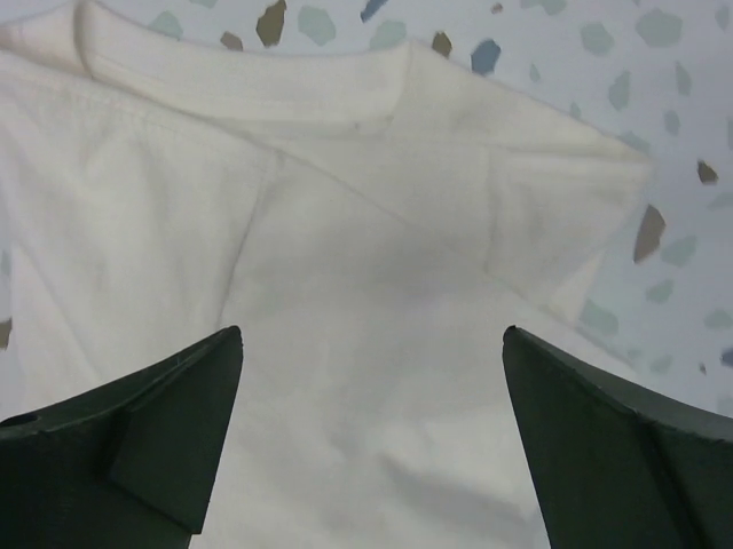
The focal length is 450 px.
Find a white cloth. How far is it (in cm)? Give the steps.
Pixel: (349, 208)
Endpoints: (12, 262), (573, 316)
Apparent size = sqrt((573 - 12)^2 + (316 - 262)^2) = 564 px
Real size: about 28.2 cm
Depth = focal length * real size / apparent size = 450 * 28.2 / 564 = 22.5 cm
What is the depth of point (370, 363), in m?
0.231
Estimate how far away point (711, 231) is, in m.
0.212
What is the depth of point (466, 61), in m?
0.198
